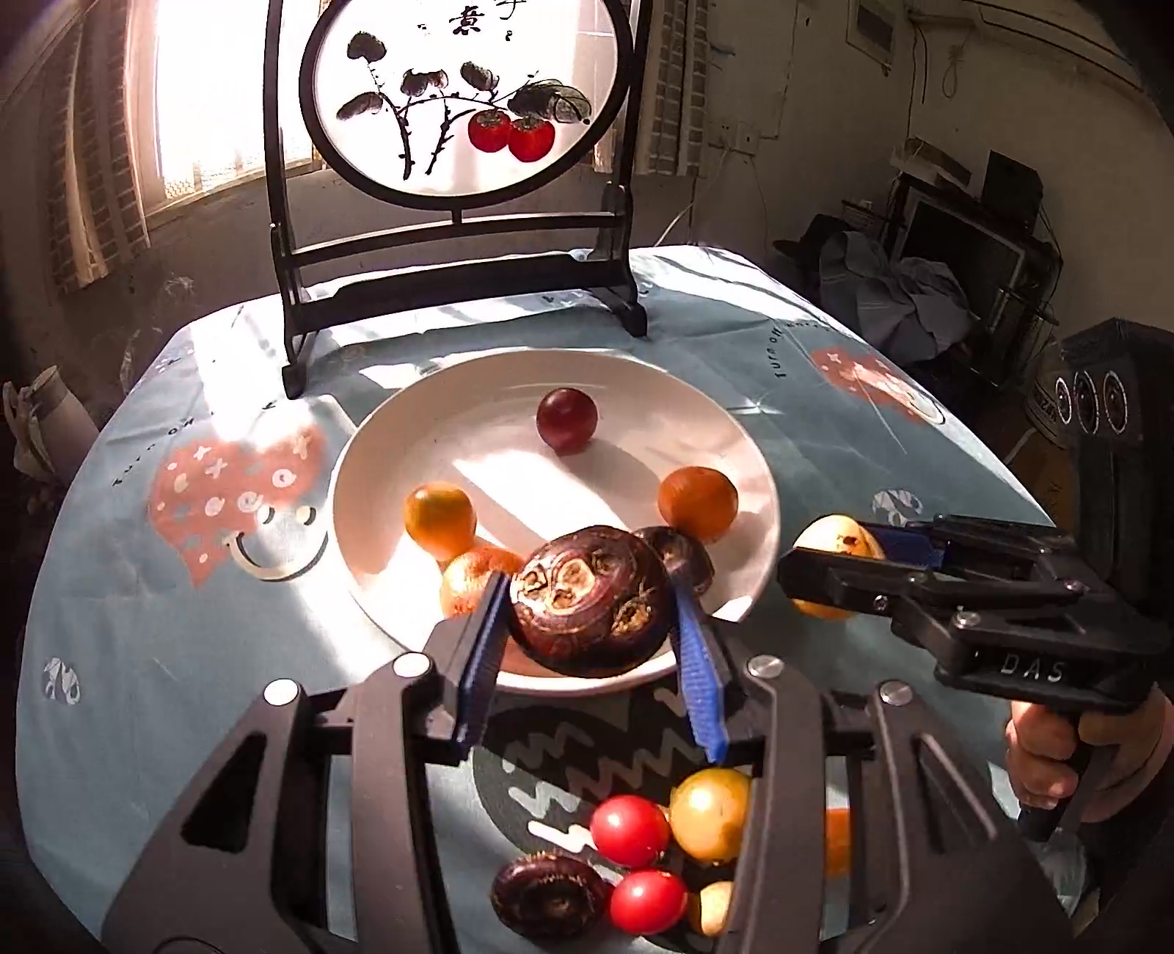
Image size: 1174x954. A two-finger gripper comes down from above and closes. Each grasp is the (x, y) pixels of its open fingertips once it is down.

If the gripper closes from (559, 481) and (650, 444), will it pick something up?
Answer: No

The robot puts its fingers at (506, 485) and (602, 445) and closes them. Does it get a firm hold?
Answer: No

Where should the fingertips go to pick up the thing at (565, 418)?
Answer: [[517, 448], [608, 416]]

